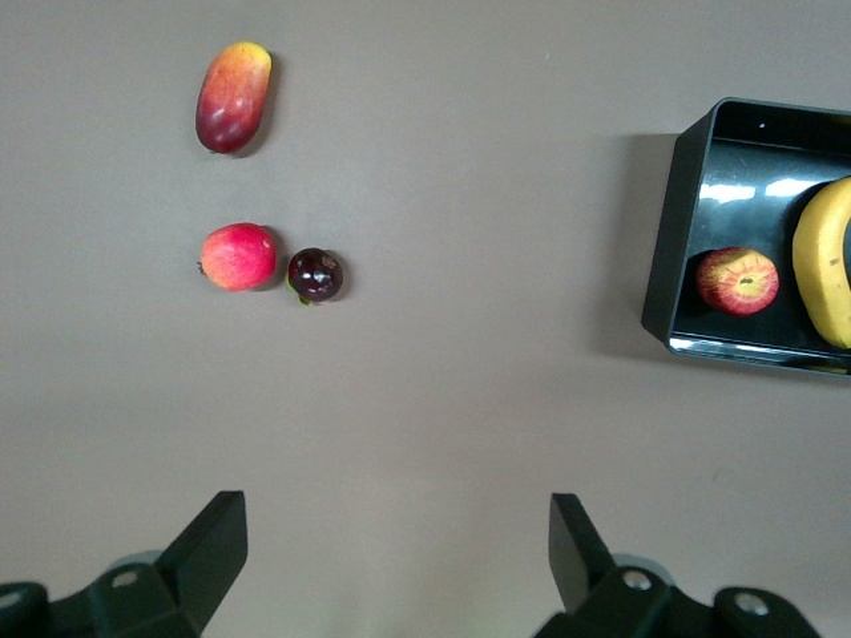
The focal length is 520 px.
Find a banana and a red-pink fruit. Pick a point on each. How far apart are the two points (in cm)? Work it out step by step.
Banana: at (825, 262), depth ≈ 53.8 cm
Red-pink fruit: at (238, 257), depth ≈ 54.7 cm
Gap across the image ≈ 62.0 cm
Depth gap = 54.7 - 53.8 = 0.9 cm
Distance = √(gap across the image² + depth gap²) = √(62.0² + 0.9²) = 62.0 cm
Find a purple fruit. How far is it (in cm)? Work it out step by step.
Location: (314, 274)
Edge pixels: (287, 275), (342, 275)
Size in pixels = 342 - 287 = 55 px
Actual size ≈ 5.9 cm
Depth = focal length · actual size / size in pixels = 520 · 5.9 / 55 = 55.8 cm
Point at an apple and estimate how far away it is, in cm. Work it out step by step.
Location: (737, 282)
Edge pixels: (737, 247), (737, 315)
Size in pixels = 315 - 247 = 68 px
Actual size ≈ 7.0 cm
Depth = focal length · actual size / size in pixels = 520 · 7.0 / 68 = 53.5 cm
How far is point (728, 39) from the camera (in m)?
0.550
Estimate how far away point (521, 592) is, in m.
0.659
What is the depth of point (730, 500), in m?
0.626
